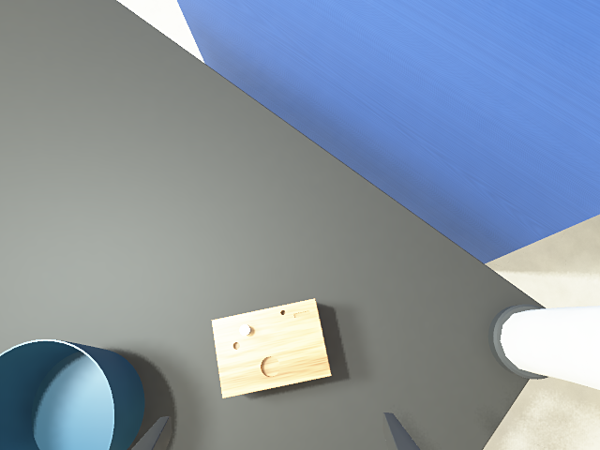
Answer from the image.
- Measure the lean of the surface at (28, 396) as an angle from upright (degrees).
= 8
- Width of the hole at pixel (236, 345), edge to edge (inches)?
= 0.3
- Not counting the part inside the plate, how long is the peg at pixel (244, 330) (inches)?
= 0.5
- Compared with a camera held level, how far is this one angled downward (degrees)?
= 75
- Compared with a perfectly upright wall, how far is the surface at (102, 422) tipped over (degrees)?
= 90
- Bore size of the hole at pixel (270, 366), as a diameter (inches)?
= 0.9
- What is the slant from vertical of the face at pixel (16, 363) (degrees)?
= 7
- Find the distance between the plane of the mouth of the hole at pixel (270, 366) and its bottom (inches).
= 0.3
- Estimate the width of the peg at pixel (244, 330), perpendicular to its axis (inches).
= 0.5
